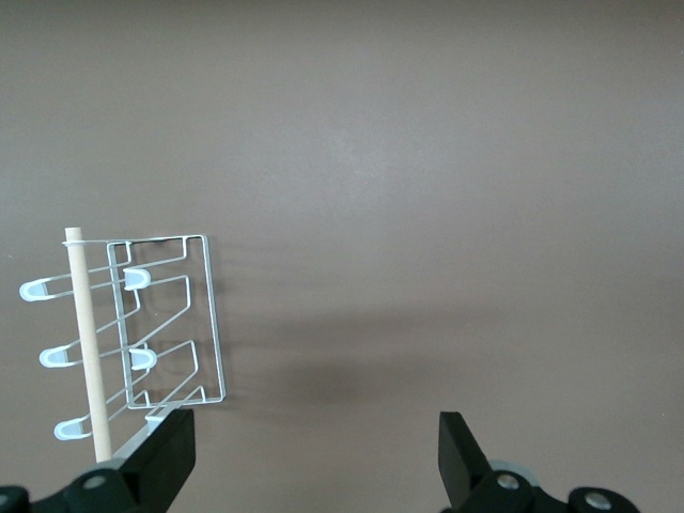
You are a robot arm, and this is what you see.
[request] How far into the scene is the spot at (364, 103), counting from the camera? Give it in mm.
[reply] 529
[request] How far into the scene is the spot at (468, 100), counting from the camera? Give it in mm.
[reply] 525
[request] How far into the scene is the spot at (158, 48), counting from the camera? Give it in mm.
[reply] 530
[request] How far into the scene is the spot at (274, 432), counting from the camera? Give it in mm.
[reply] 570
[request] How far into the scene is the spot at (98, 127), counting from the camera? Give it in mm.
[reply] 541
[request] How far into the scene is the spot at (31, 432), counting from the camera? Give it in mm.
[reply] 580
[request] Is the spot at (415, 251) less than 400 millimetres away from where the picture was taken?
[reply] No
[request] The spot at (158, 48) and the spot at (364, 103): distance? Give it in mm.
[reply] 276
